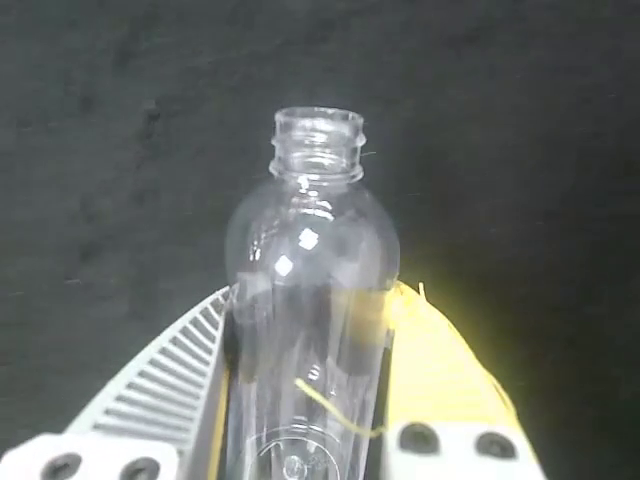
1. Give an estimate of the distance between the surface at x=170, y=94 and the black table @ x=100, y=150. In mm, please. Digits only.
34
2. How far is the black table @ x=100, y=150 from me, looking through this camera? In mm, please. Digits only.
174
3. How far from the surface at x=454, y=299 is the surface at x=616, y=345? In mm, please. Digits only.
62
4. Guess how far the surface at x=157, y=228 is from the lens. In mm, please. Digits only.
175
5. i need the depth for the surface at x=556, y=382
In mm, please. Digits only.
171
